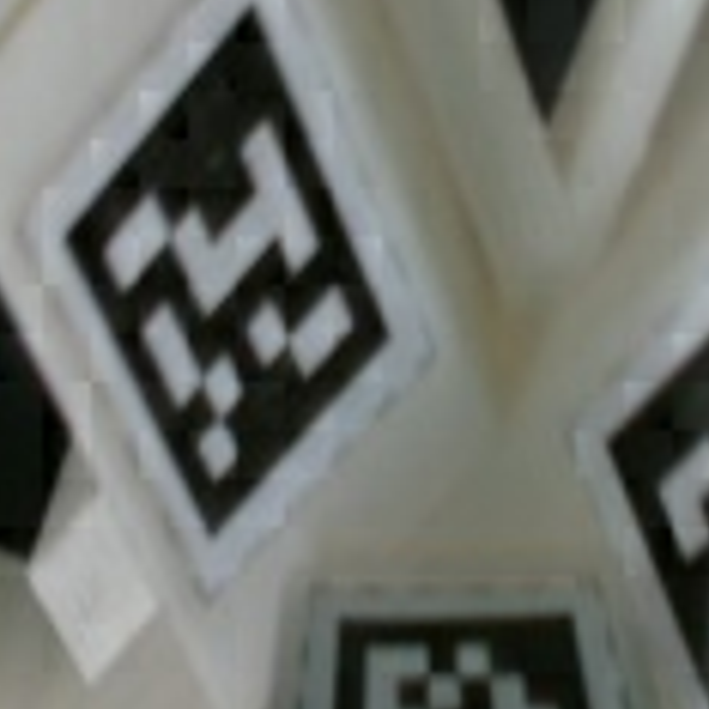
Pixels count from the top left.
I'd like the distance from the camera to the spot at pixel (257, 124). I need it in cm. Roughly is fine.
8 cm
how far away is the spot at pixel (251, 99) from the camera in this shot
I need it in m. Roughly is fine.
0.08 m
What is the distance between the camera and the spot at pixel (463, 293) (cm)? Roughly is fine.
8 cm
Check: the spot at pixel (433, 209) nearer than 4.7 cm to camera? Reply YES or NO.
NO
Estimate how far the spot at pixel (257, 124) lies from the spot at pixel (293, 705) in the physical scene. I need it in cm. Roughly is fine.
3 cm
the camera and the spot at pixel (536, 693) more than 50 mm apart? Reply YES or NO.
YES
